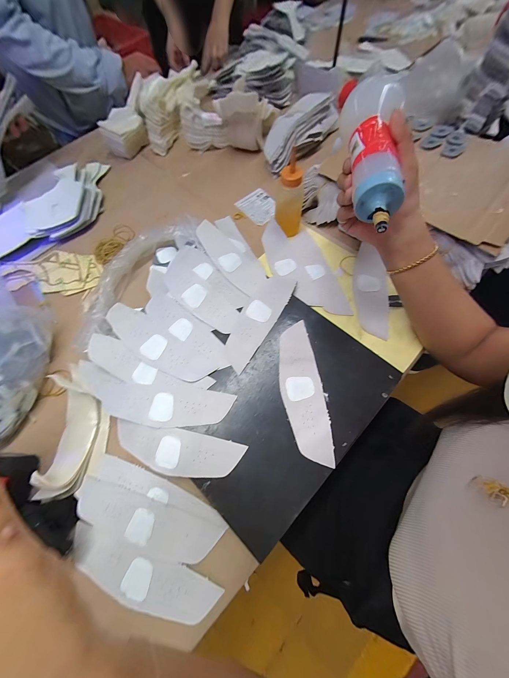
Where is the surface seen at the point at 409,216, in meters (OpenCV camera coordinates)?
(0.179, -0.142, 0.276)

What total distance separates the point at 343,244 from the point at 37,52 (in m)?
0.79

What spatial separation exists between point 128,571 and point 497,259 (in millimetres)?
678

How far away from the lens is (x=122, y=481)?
0.33 metres

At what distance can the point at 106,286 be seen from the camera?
41.3cm

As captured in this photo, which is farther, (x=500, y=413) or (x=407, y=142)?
(x=407, y=142)

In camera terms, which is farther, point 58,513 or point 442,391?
point 442,391

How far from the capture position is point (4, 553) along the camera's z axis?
0.10 m

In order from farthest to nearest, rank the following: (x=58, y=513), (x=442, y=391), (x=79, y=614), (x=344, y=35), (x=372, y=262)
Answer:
(x=344, y=35)
(x=442, y=391)
(x=372, y=262)
(x=58, y=513)
(x=79, y=614)

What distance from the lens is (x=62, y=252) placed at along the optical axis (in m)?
0.49

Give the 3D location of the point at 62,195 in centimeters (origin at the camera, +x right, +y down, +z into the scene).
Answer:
(-40.7, -30.3, 50.5)

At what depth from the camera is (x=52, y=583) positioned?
10.8 cm

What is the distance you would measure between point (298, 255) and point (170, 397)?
33.5 centimetres

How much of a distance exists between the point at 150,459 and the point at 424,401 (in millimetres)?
604

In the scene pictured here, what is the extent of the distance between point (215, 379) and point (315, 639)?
3.650 ft

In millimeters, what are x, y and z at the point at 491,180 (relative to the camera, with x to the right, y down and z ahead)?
(403, -269, 405)

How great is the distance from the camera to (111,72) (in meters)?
0.60

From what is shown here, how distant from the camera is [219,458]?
0.31 metres

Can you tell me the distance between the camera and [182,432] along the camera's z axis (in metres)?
0.33

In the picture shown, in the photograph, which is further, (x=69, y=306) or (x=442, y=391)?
(x=442, y=391)

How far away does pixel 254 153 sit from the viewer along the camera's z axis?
1.877 ft

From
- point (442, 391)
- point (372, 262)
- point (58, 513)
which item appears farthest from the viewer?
point (442, 391)

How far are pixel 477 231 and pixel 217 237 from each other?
1.352 feet
